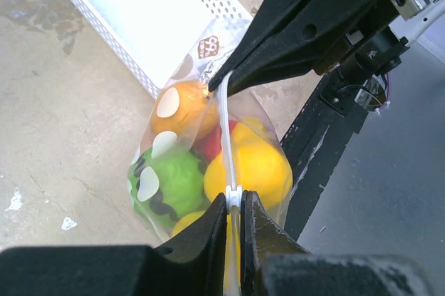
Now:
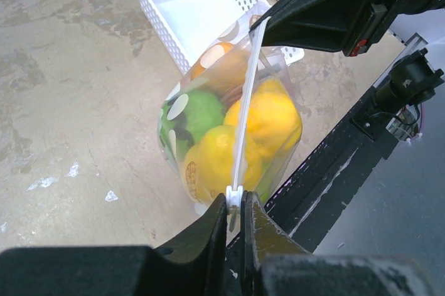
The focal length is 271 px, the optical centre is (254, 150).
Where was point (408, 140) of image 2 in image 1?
[377, 110]
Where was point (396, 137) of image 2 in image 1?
[366, 108]
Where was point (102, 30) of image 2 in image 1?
[18, 25]
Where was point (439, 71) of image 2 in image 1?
[403, 39]
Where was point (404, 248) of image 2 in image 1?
[383, 220]
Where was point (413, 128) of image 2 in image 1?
[381, 96]
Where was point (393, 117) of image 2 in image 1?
[361, 88]
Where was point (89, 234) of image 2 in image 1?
hidden
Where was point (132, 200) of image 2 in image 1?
[94, 224]
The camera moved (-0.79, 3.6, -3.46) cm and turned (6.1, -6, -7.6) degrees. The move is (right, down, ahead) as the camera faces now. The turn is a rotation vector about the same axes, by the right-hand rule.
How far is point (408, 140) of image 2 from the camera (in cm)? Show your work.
Same point in image 1: (377, 110)
Lens distortion: small
Corrected for the turn = (377, 110) rotated by (-6.1, 6, 7.6) degrees = (415, 157)
Shift in y = 157 − 140 = 17 px
Pixels from centre = 157 − 150 = 7 px
Depth = (focal length × move down − pixels from centre × move ahead) / shift = (271 × 3.6 − 7 × (-3.46)) / 17 = (975.6 − (-24.22)) / 17 = 999.82 / 17 = 58.8 cm
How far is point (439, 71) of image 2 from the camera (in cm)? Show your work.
Same point in image 1: (403, 39)
Lens distortion: small
Corrected for the turn = (403, 39) rotated by (-6.1, 6, 7.6) degrees = (449, 88)
Shift in y = 88 − 71 = 17 px
Pixels from centre = 88 − 150 = -62 px
Depth = (focal length × move down − pixels from centre × move ahead) / shift = (271 × 3.6 − (-62) × (-3.46)) / 17 = (975.6 − 214.52) / 17 = 761.08 / 17 = 44.8 cm
